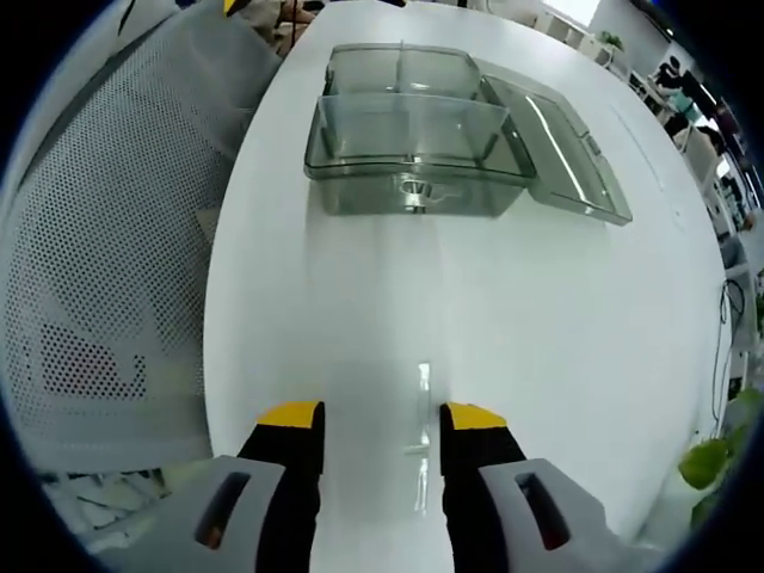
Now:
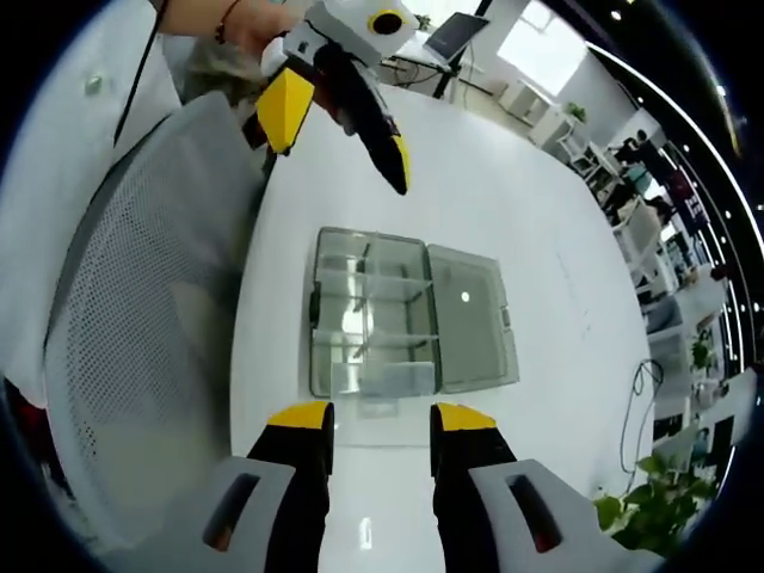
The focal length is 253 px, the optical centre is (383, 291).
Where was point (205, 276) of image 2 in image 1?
[209, 129]
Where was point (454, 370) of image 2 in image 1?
[545, 179]
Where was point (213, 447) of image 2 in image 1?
[179, 319]
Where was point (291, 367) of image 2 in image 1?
[300, 189]
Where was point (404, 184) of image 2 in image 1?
out of view
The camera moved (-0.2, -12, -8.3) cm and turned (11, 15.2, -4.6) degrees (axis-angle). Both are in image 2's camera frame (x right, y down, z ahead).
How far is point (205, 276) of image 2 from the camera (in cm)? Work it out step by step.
In image 1: (209, 129)
Lens distortion: too large to triangulate
Estimated depth ≈ 21.9 cm
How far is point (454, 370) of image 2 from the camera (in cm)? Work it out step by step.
In image 1: (545, 179)
Lens distortion: too large to triangulate
Estimated depth ≈ 24.6 cm
